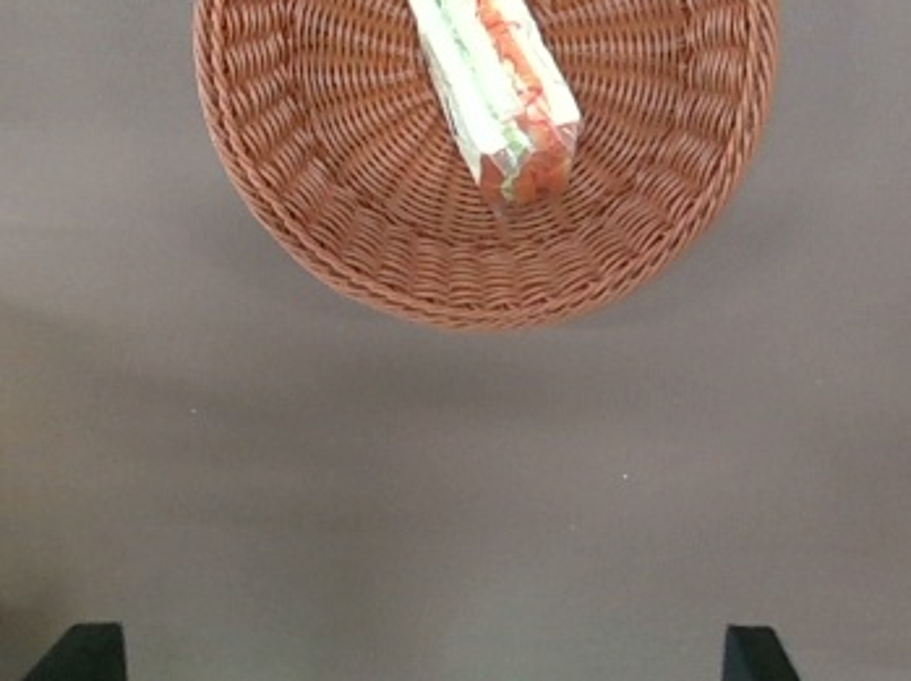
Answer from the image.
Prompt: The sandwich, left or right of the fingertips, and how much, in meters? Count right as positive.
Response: +0.015

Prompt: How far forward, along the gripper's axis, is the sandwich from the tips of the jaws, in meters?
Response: 0.304

